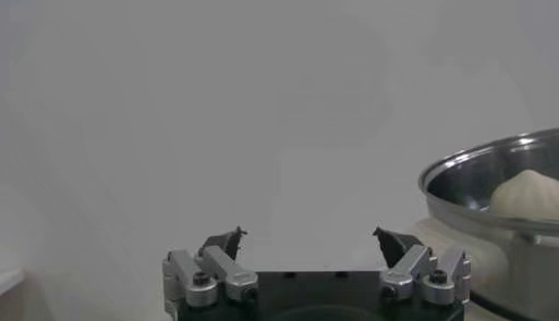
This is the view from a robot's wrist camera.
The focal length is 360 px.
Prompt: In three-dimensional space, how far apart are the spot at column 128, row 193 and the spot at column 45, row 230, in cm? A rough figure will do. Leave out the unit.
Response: 16

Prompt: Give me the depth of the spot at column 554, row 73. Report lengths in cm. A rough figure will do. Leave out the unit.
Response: 60

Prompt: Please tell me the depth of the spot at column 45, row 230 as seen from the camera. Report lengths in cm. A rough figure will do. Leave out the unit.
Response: 64

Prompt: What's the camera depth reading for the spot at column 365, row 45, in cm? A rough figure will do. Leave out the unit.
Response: 59

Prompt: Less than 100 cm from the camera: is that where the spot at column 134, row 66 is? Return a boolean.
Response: True

